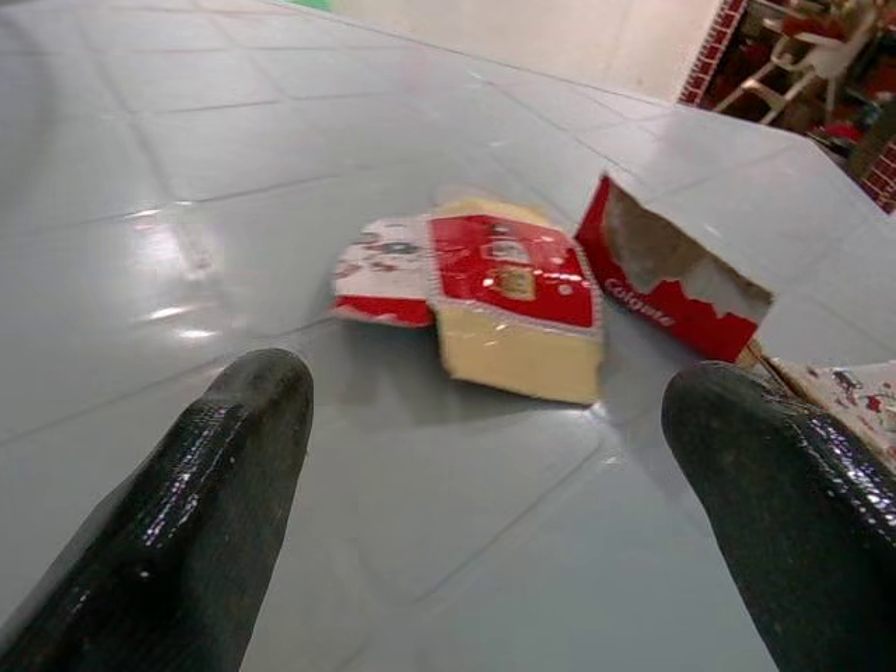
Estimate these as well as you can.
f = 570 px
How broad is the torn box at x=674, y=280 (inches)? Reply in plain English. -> Close to 1.7 inches.
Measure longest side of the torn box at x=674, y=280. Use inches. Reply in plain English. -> 3.9 inches end to end.
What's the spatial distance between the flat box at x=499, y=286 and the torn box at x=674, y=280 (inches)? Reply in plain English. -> About 3.2 inches.
